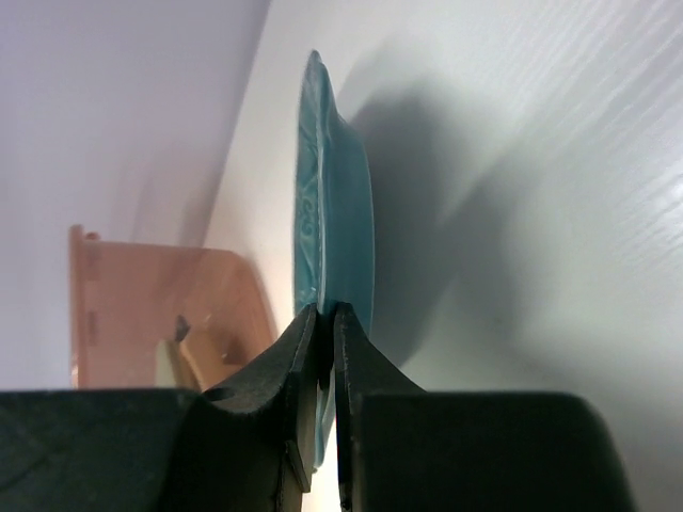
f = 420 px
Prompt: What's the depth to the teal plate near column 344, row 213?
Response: About 0.159 m

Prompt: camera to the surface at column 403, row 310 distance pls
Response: About 0.235 m

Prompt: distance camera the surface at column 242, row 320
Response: About 0.419 m

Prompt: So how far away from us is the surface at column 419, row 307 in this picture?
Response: About 0.224 m

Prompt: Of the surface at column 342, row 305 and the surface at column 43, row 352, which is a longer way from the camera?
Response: The surface at column 43, row 352

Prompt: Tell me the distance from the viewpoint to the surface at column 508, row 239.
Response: About 0.178 m

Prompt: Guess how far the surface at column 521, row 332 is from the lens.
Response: About 0.173 m

